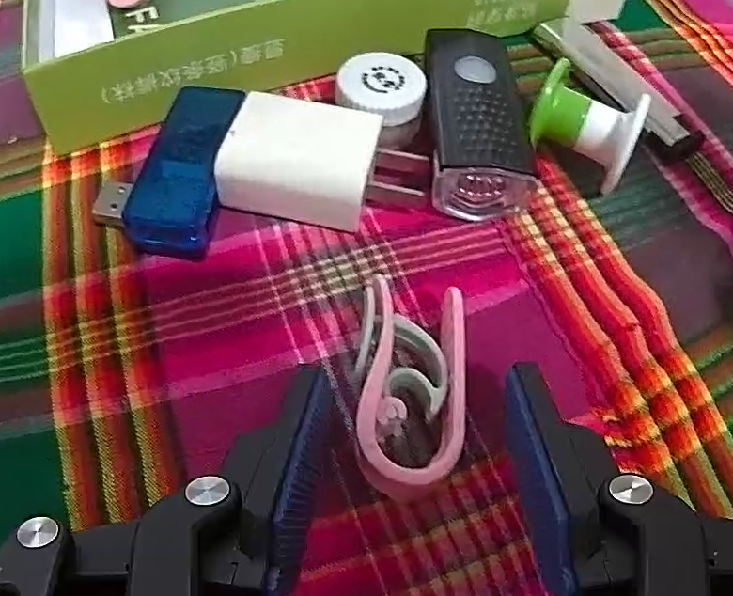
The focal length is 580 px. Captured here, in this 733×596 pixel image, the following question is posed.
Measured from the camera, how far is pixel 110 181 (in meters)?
0.15

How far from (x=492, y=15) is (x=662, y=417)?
152mm

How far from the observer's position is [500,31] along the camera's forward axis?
20.2 centimetres

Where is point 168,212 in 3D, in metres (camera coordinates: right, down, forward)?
(-0.050, -0.020, 0.138)

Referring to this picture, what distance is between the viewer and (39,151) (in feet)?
0.54

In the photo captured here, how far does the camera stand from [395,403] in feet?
0.42

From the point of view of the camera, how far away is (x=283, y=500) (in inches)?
3.20

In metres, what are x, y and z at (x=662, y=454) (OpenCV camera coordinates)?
(0.071, 0.040, 0.125)

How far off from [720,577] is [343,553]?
7.4 centimetres

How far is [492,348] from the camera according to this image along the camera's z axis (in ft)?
0.46

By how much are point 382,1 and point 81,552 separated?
0.17 m

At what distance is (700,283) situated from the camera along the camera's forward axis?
0.15 metres

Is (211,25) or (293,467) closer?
(293,467)

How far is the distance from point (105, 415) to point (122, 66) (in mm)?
96

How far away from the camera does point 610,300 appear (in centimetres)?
14.7

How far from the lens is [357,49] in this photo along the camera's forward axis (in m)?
0.18

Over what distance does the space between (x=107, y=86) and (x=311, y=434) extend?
0.12 metres

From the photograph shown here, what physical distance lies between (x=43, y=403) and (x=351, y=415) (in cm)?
7.6

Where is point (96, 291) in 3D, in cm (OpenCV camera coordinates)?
(-7.2, 0.0, 14.2)

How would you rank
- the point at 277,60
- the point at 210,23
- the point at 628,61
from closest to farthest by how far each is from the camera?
1. the point at 210,23
2. the point at 277,60
3. the point at 628,61

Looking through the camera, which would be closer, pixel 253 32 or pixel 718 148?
pixel 253 32

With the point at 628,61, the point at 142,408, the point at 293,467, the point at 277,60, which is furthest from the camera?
the point at 628,61

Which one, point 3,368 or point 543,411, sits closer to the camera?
point 543,411
